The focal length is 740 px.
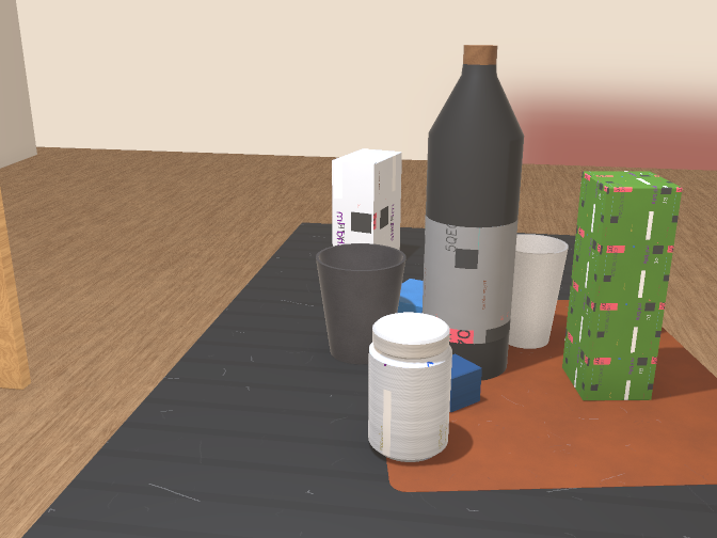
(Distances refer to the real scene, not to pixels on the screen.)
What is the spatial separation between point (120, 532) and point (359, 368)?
296 millimetres

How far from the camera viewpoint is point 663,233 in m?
0.63

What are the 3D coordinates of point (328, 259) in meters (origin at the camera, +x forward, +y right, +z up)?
(0.770, -0.032, 0.009)

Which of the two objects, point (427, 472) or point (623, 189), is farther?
point (623, 189)

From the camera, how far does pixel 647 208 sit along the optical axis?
2.029 ft

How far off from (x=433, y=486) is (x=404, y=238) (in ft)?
2.15

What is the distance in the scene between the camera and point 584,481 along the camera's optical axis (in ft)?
1.83

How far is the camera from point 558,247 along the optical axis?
2.579ft

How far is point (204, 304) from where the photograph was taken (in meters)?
2.64

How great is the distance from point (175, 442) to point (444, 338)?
24.1 centimetres

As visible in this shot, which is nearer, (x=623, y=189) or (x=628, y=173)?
(x=623, y=189)

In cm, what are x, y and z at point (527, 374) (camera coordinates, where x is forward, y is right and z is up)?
(72.9, 16.8, -10.4)

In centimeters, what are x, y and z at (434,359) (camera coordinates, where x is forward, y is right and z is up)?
(55.8, 5.8, -6.8)

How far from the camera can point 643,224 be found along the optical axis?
623 millimetres

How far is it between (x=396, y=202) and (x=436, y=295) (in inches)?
12.49

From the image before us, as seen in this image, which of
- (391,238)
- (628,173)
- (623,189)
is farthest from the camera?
(391,238)

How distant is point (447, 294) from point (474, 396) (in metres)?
0.10

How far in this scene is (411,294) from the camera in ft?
2.69

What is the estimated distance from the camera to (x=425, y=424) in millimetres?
568

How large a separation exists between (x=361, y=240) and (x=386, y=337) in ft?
1.31

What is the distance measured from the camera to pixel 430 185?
682 mm

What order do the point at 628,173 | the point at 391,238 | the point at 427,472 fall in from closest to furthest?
the point at 427,472 < the point at 628,173 < the point at 391,238
